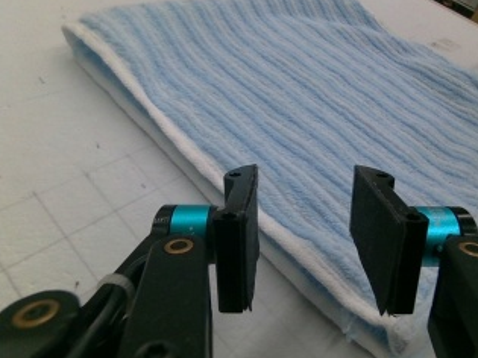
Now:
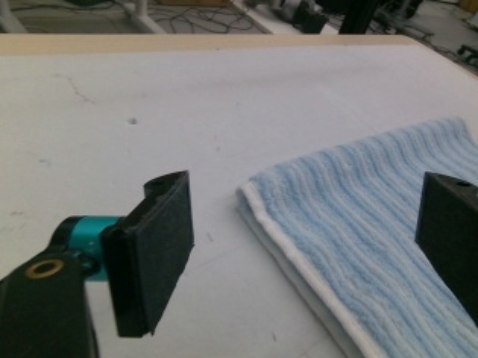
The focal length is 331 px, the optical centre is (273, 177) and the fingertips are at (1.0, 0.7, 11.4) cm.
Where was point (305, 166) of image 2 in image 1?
[150, 18]
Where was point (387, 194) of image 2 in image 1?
[251, 56]
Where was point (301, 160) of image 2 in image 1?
[145, 8]
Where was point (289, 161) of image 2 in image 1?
[130, 7]
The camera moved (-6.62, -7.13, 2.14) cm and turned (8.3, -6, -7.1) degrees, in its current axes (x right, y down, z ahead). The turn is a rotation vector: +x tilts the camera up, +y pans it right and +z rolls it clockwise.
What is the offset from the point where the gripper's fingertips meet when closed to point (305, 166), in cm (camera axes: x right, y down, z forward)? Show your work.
Same point in image 1: (150, 18)
Lens distortion: small
Without the rotation = (150, 18) rotated by (-8.3, 6, 7.1) degrees = (210, 67)
Parallax in y = 67 - 166 = -99 px
Pixels from centre = 67 - 177 = -110 px
Depth = (focal length · move down - pixels from centre · move ahead) / parallax = (331 · (-7.13) - (-110) · 2.14) / (-99) = (-2360.03 - (-235.4)) / (-99) = -2124.63 / (-99) = 21.5 cm
Right of the camera = (x - centre x) · depth / focal length = (305 - 273) · 21.5 / 331 = 2.1 cm
Down from the camera = (y - centre y) · depth / focal length = (166 - 177) · 21.5 / 331 = -0.7 cm
From the fingertips = (right, down, depth) - fingertips = (2.1, -0.7, 21.5) - (1.0, 0.7, 11.4) = (1.1, -1.4, 10.1) cm
Between the fingers? no
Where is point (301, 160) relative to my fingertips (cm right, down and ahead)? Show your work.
Same point in image 1: (145, 8)
Lens distortion: small
Without the rotation = (145, 8) rotated by (-8.3, 6, 7.1) degrees = (207, 58)
Parallax in y = 58 - 160 = -102 px
Pixels from centre = 58 - 177 = -119 px
Depth = (focal length · move down - pixels from centre · move ahead) / parallax = (331 · (-7.13) - (-119) · 2.14) / (-102) = (-2360.03 - (-254.66)) / (-102) = -2105.37 / (-102) = 20.6 cm
Right of the camera = (x - centre x) · depth / focal length = (301 - 273) · 20.6 / 331 = 1.7 cm
Down from the camera = (y - centre y) · depth / focal length = (160 - 177) · 20.6 / 331 = -1.1 cm
From the fingertips = (right, down, depth) - fingertips = (1.7, -1.1, 20.6) - (1.0, 0.7, 11.4) = (0.7, -1.8, 9.2) cm
Between the fingers? no
